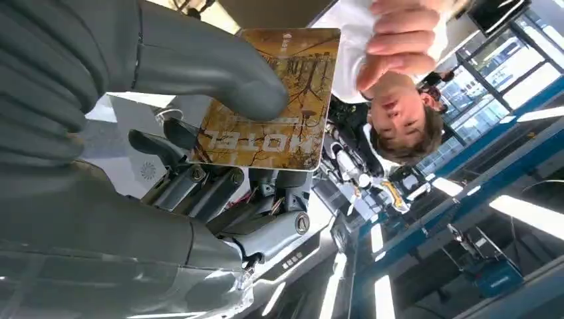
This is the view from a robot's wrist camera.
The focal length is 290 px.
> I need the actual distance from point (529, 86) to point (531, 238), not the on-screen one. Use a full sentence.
Taking depth into account, point (529, 86) and point (531, 238) are 2.6 meters apart.
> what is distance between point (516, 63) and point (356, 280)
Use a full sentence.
Measured in 3D, the distance from point (516, 63) to point (356, 280) is 3.8 meters.
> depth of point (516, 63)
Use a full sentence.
In camera coordinates, point (516, 63) has a depth of 4.1 meters.
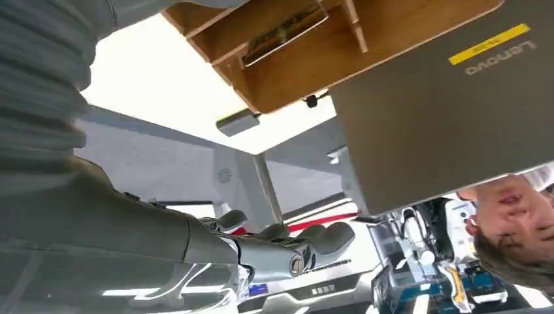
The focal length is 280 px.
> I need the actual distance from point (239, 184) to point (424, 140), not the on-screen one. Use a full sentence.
Taking depth into account, point (239, 184) and point (424, 140) are 1.3 meters apart.
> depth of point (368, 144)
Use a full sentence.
In camera coordinates, point (368, 144) has a depth of 0.3 meters.
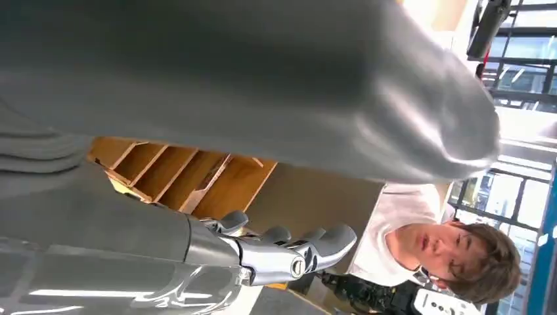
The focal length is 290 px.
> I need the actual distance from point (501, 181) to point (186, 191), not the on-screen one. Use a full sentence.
Taking depth into account, point (501, 181) and point (186, 191) are 5.4 meters apart.
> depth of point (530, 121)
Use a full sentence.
In camera coordinates, point (530, 121) has a depth of 4.2 meters.
